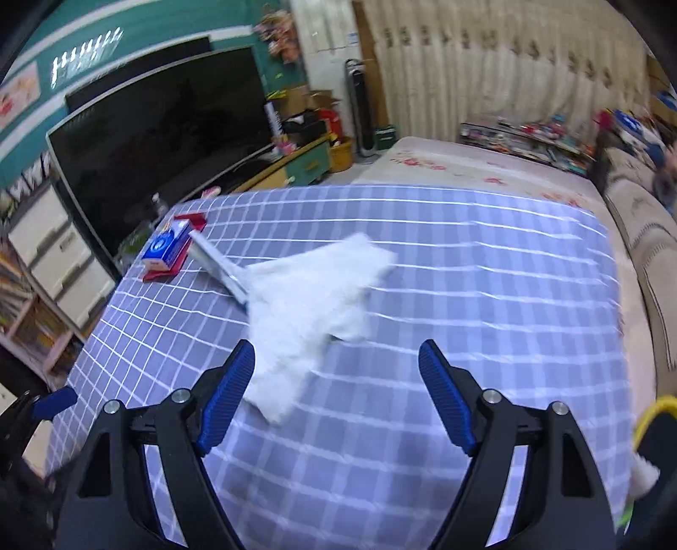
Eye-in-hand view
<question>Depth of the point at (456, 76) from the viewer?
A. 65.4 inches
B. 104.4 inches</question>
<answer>A</answer>
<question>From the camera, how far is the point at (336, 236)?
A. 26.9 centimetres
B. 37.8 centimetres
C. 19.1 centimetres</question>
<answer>A</answer>
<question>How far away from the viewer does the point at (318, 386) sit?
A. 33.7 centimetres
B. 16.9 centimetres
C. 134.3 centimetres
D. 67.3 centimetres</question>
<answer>B</answer>
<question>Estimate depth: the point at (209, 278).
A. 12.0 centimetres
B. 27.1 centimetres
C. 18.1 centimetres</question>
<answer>B</answer>
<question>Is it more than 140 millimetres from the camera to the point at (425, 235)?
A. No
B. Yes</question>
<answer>B</answer>
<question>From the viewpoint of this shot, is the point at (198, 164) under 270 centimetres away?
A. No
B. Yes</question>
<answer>B</answer>
